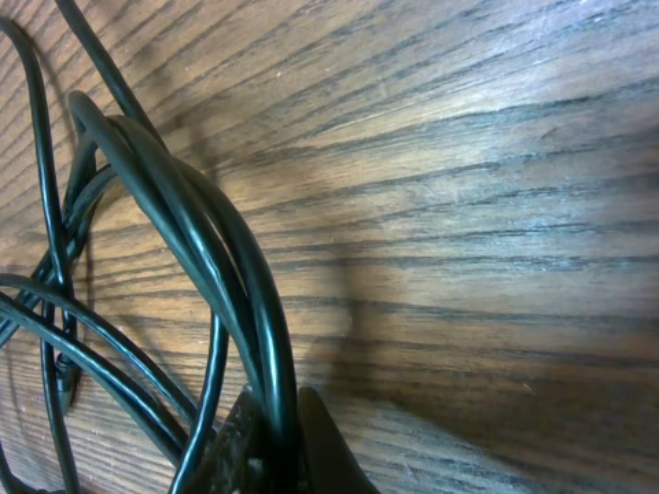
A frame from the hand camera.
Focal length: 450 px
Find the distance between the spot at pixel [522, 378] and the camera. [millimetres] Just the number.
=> 85
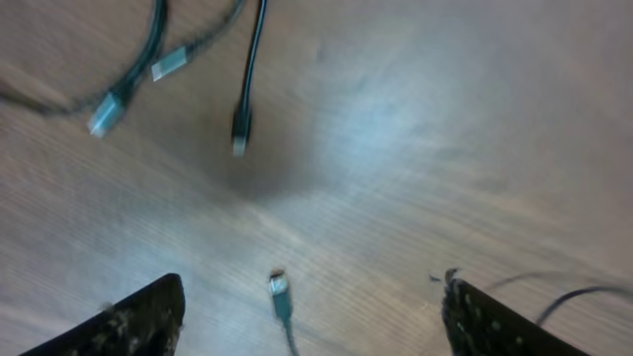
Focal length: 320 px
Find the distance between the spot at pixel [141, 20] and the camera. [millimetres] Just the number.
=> 209
